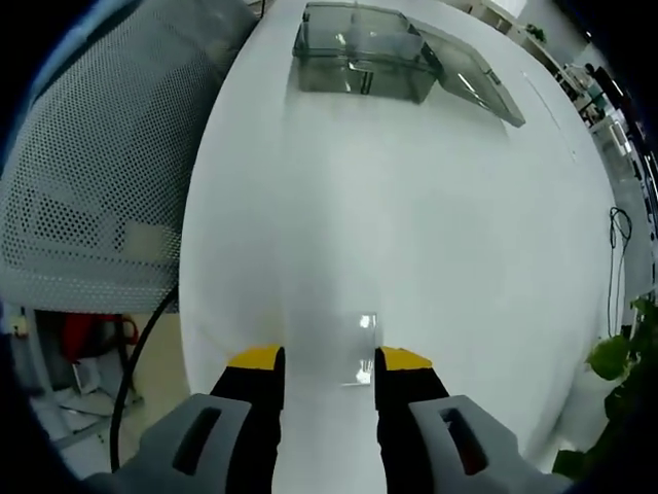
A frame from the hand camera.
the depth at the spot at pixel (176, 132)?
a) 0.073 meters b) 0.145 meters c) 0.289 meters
b)
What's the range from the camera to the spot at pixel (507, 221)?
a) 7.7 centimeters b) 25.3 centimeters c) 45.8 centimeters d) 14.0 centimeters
d)
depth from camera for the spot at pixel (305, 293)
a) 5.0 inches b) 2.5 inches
a)
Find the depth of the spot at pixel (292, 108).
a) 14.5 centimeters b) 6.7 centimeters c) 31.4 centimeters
a)
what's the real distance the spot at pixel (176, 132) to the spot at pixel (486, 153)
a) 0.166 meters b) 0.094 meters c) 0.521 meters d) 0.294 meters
d)
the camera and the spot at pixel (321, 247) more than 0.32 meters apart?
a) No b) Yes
a)
